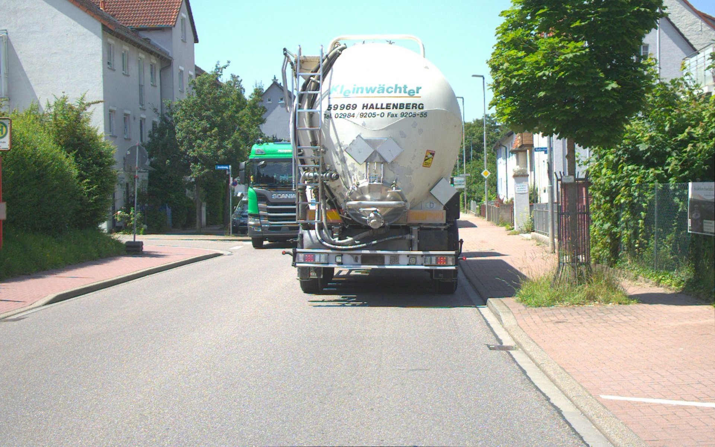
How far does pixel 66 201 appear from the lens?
29620 millimetres

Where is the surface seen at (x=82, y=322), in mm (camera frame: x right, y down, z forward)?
(-3599, 1352, 16842)

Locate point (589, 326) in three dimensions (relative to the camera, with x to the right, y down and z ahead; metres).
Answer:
(2.75, 1.25, 14.94)

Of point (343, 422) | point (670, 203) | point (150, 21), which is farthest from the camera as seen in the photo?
point (150, 21)

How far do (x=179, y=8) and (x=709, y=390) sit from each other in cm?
5502

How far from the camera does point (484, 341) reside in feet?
46.3

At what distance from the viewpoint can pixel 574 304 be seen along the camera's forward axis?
658 inches

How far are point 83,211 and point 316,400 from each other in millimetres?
22441

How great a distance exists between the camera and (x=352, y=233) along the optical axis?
18235mm

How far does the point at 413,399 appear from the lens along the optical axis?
32.6 ft

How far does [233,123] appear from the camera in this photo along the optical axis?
5230 cm

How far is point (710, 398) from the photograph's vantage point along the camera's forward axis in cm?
951

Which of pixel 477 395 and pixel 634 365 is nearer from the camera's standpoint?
pixel 477 395

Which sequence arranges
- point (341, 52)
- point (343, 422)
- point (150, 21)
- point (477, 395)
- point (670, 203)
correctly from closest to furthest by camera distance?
1. point (343, 422)
2. point (477, 395)
3. point (341, 52)
4. point (670, 203)
5. point (150, 21)

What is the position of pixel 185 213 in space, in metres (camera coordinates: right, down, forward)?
(-7.73, -0.24, 58.05)

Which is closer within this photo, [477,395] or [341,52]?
[477,395]

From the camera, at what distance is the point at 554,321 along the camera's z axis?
15.4m

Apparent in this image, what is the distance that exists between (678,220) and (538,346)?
29.7ft

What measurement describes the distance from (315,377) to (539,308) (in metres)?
6.23

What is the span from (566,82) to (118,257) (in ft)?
57.1

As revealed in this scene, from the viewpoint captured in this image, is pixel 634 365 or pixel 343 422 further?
pixel 634 365

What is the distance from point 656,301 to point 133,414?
981 cm

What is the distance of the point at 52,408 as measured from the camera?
31.1 ft
